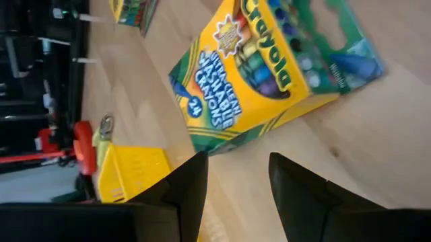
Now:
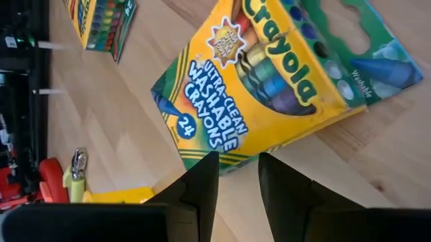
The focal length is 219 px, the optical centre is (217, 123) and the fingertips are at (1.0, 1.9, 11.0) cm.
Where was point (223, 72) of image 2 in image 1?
[225, 62]
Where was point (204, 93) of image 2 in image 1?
[209, 79]
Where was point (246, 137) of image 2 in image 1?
[239, 117]
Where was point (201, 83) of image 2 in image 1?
[207, 71]
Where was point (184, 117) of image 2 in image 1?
[193, 99]
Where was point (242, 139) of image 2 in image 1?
[237, 119]
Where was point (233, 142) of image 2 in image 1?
[229, 122]
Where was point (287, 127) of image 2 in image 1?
[270, 108]
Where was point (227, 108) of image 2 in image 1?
[227, 92]
